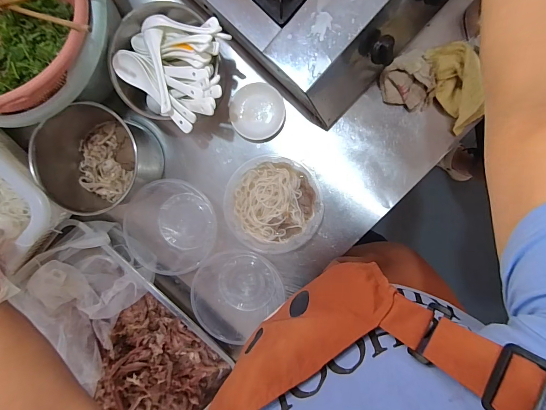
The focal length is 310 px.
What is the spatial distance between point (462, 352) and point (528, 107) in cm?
20.5

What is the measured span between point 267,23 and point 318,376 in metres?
0.438

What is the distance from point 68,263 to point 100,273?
5.8 centimetres

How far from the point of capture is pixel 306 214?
0.526 m

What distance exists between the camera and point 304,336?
290 millimetres

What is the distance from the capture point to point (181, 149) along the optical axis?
0.592 m

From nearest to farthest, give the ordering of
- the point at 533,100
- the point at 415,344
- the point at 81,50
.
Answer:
the point at 415,344
the point at 533,100
the point at 81,50

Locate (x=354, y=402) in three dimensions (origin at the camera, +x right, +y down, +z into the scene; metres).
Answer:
(0.059, 0.142, 0.223)

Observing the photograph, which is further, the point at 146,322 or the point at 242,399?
the point at 146,322

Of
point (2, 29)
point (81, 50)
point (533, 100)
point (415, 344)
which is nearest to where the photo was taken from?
point (415, 344)

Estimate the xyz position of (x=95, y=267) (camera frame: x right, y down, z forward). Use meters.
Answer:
(-0.333, 0.117, 0.586)

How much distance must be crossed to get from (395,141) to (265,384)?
450 mm

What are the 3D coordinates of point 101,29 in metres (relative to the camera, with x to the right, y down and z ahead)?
(-0.244, -0.249, 0.443)

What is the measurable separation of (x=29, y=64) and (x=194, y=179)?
0.298 metres

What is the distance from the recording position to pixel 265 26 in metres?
0.438

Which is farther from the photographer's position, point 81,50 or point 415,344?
point 81,50

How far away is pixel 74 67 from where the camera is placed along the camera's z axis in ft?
1.423

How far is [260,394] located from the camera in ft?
0.876

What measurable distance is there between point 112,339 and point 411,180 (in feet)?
2.059

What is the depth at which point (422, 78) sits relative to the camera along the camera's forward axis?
499 millimetres

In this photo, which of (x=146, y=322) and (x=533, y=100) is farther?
(x=146, y=322)

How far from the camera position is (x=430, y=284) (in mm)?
488

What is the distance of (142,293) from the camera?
0.571 metres
